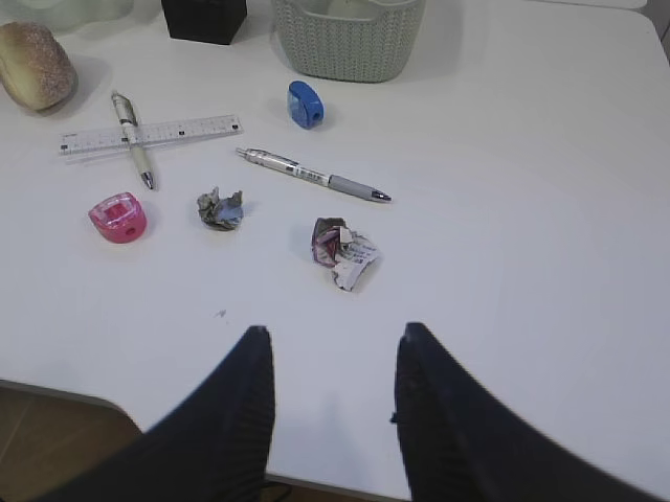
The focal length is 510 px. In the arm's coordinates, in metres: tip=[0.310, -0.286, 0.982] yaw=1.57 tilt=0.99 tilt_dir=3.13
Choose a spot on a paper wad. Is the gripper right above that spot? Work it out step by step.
Paper wad: at (342, 252)
Spot straight below the gripper: (326, 470)
Gap right in the image ≈ 0.015 m
Gap up in the image ≈ 0.152 m
Image right, in the arm's axes = (cos(yaw), sin(yaw)) = (cos(1.57), sin(1.57)) = (0.001, 1.000)
Image up, in the arm's axes = (-sin(yaw), cos(yaw)) = (-1.000, 0.001)
Move = gap right × image right + gap up × image up = 0.015 × (0.001, 1.000) + 0.152 × (-1.000, 0.001) = (-0.152, 0.015) m
New position = tip + move = (0.310, -0.286) + (-0.152, 0.015) = (0.158, -0.271) m
Length of the move = √((-0.152)² + 0.015²) = 0.153 m
Lined up (within 0.02 m)? 0.153 ≥ 0.02, so no
